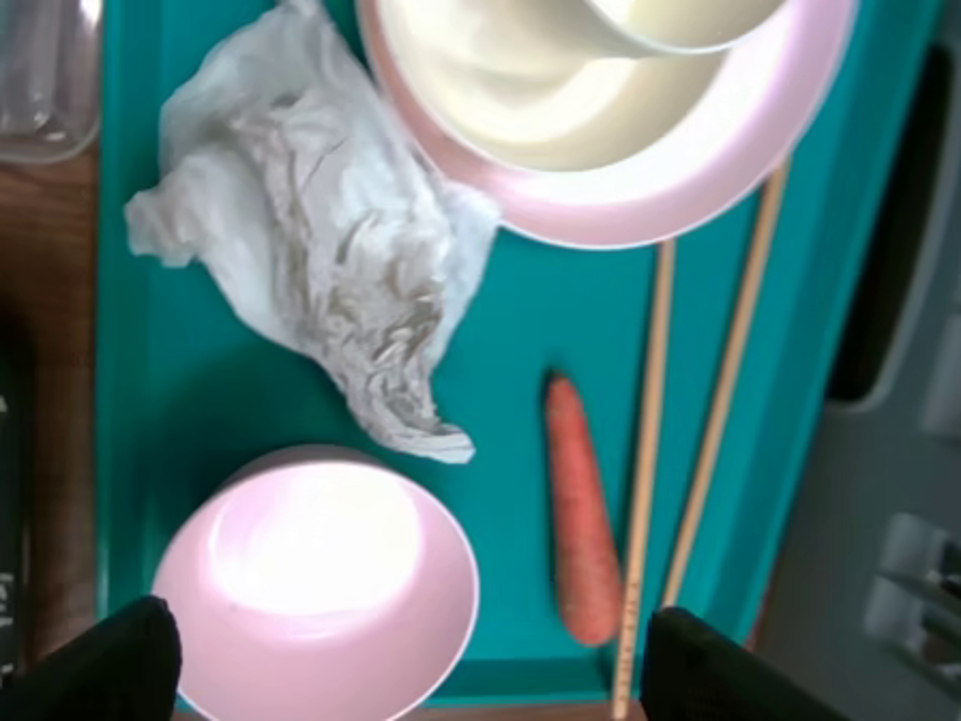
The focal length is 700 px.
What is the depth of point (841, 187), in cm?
29.3
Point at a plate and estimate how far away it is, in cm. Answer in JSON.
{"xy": [623, 204], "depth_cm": 27.2}
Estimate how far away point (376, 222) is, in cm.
24.3
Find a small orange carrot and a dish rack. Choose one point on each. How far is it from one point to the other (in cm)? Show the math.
Small orange carrot: pixel (586, 550), depth ≈ 29.9 cm
Dish rack: pixel (934, 619), depth ≈ 27.8 cm
Gap across the image ≈ 13.8 cm
Depth gap = 29.9 - 27.8 = 2.1 cm
Distance = sqrt(gap across the image^2 + depth gap^2) = sqrt(13.8^2 + 2.1^2) = 14.0 cm
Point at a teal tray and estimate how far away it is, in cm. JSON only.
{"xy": [209, 398], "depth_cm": 27.0}
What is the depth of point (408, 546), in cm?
29.4
